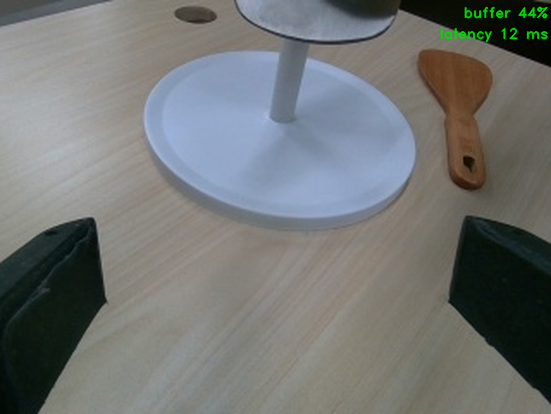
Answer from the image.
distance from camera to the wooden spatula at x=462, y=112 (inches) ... 13
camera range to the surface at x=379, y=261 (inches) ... 9
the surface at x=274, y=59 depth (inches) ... 14
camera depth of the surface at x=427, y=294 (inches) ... 9
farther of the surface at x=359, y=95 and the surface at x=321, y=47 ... surface at x=321, y=47
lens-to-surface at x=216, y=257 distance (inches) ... 8
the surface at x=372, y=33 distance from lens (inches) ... 8
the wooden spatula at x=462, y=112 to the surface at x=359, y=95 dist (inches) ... 4
